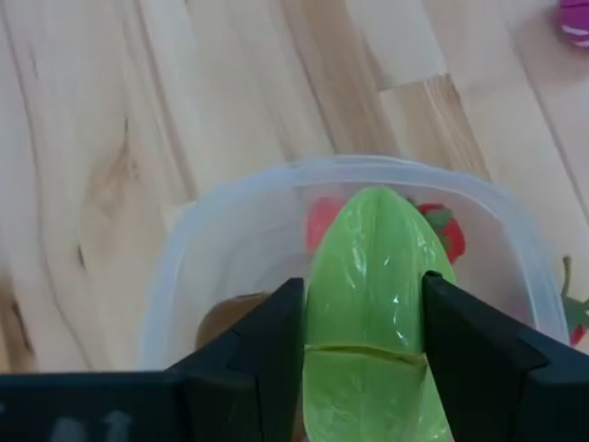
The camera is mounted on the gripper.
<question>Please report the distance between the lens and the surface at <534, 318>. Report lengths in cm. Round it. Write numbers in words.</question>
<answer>Sixteen centimetres</answer>
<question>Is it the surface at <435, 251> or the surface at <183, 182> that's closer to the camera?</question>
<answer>The surface at <435, 251></answer>
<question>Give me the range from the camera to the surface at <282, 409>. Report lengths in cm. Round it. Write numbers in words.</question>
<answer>Seven centimetres</answer>
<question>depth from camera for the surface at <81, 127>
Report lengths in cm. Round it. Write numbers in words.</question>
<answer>Twenty-two centimetres</answer>
